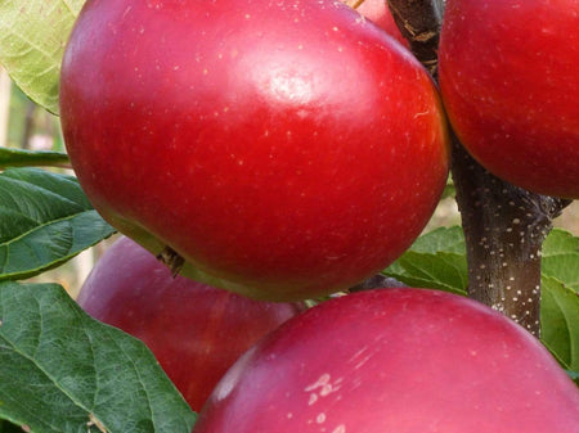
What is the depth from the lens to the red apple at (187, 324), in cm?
55.4
